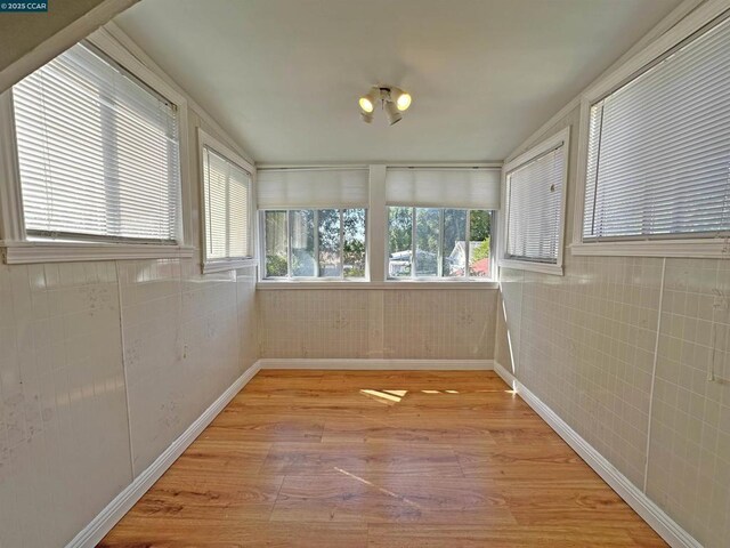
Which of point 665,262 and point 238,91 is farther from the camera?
point 238,91

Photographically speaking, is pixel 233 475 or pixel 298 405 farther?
pixel 298 405

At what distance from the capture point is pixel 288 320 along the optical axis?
321 centimetres

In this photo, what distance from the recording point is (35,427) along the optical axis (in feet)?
3.53

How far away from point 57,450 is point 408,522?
149 centimetres

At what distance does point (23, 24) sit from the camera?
0.64 metres

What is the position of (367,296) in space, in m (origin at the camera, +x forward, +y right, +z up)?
(3.17, 0.03, -0.24)

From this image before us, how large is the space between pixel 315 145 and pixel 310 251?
1.09 m

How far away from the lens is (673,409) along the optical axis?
1321mm

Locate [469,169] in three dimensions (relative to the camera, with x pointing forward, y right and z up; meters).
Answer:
(3.08, 1.07, 1.07)

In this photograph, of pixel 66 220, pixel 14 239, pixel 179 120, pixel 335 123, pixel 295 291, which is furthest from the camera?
pixel 295 291

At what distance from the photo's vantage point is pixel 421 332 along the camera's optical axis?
10.4ft

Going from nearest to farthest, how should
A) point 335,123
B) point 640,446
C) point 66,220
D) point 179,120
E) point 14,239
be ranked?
1. point 14,239
2. point 66,220
3. point 640,446
4. point 179,120
5. point 335,123

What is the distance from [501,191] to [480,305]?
1.20 m

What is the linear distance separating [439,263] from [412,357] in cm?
106

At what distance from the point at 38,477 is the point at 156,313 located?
787mm

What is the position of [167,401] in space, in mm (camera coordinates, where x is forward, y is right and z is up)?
(1762, -1165, -748)

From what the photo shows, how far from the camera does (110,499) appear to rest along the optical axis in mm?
1380

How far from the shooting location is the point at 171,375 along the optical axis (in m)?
1.80

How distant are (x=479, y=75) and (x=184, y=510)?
2842 millimetres

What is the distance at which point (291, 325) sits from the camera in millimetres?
3215

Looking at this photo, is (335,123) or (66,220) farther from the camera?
(335,123)

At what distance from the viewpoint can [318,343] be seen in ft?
10.6
